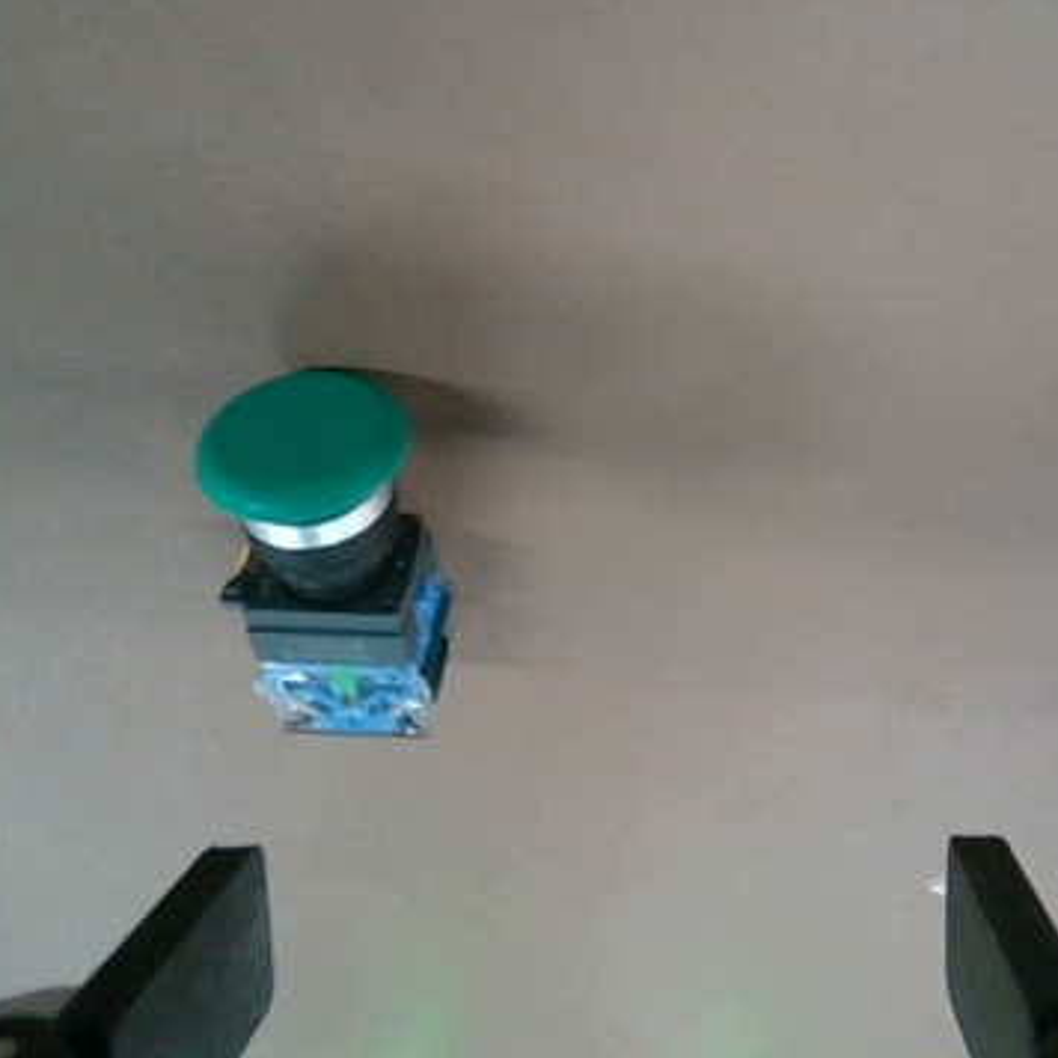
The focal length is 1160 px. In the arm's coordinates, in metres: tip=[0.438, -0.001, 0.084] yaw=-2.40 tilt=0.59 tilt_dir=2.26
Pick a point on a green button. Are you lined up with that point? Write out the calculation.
Green button: at (298, 450)
Going straight down, the gripper lands at: (651, 450)
Gap right in the picture ~ -0.062 m
Gap up in the picture ~ 0.019 m
Picture right, in the arm's axes = (cos(yaw), sin(yaw)) = (cos(-2.40), sin(-2.40)) = (-0.737, -0.675)
Picture up, in the arm's axes = (-sin(yaw), cos(yaw)) = (0.675, -0.737)
Move = gap right * picture right + gap up * picture up = -0.062 * (-0.737, -0.675) + 0.019 * (0.675, -0.737) = (0.059, 0.028) m
Goal = tip + move = (0.438, -0.001) + (0.059, 0.028) = (0.497, 0.027) m
Length of the move = sqrt(0.059**2 + 0.028**2) = 0.065 m
Lined up (within 0.02 m)? 0.065 >= 0.02, so no
